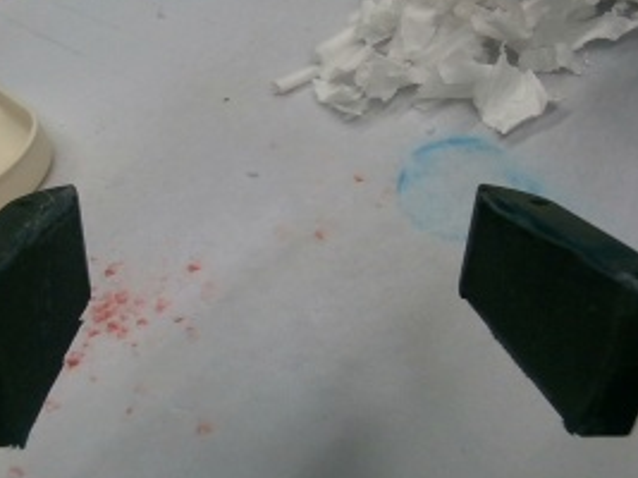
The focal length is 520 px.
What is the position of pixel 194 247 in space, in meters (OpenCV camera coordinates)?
(-0.046, 0.003, 0.187)

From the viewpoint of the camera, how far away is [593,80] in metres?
0.215

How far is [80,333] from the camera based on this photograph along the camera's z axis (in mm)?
168

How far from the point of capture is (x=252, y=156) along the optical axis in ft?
0.703

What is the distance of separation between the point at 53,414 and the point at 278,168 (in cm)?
12.0

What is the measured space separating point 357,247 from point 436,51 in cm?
10.5

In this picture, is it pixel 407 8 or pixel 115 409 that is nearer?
pixel 115 409

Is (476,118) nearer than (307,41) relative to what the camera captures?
Yes

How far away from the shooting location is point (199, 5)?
30.8 cm

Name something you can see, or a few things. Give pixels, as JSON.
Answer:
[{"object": "faint blue ring", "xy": [462, 180]}]

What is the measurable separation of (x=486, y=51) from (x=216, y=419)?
0.182 meters

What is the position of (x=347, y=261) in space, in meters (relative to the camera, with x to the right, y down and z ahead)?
(0.009, 0.008, 0.175)

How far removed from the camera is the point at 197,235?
0.624ft

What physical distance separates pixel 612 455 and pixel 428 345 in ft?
0.159

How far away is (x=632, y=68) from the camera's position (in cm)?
21.6

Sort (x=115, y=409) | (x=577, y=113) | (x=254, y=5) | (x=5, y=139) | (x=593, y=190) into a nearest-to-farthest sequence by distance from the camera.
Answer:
(x=115, y=409) < (x=593, y=190) < (x=577, y=113) < (x=5, y=139) < (x=254, y=5)

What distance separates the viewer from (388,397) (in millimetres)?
144

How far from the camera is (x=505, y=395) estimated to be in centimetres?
14.2
